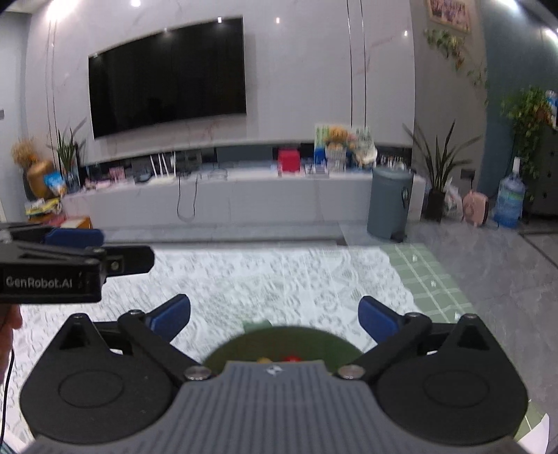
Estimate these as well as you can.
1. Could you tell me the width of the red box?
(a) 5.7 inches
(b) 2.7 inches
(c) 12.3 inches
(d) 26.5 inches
a
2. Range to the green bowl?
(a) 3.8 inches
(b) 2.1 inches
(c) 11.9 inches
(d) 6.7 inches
c
